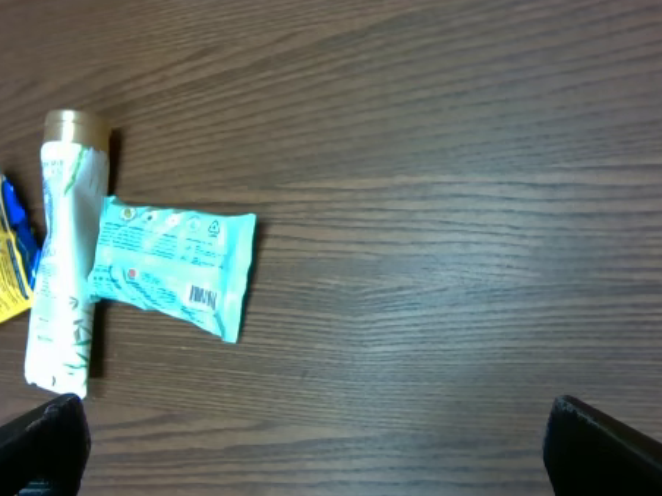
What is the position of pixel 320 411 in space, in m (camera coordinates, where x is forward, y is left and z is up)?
(0.310, 0.007, -0.107)

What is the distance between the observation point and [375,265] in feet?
1.032

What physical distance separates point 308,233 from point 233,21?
188 millimetres

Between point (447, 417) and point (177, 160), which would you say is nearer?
point (447, 417)

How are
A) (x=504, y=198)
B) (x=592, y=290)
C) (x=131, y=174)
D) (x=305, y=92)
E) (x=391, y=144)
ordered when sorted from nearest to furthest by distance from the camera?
(x=592, y=290)
(x=504, y=198)
(x=391, y=144)
(x=305, y=92)
(x=131, y=174)

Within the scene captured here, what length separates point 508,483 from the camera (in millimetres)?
275

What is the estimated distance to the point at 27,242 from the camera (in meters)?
0.377

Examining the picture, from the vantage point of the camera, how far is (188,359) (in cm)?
34.1

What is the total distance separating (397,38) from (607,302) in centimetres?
21.8

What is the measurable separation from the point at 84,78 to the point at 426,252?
33.5cm

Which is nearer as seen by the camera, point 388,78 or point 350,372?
point 350,372

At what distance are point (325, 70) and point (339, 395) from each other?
0.749 ft

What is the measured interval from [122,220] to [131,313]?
0.245ft

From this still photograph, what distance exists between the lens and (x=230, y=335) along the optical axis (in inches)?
12.91

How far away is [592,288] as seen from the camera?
0.913ft

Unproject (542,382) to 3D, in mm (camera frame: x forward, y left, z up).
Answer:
(278, -122, -78)

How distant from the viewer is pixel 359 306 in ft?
1.027

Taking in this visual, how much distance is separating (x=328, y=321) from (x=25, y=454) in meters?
0.248

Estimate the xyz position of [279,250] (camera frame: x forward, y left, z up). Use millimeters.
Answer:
(335, 37, -2)

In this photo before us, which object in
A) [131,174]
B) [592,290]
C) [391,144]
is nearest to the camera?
[592,290]

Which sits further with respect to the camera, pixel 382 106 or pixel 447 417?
pixel 382 106

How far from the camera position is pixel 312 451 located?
307mm

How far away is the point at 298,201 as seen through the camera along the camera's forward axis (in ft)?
1.103
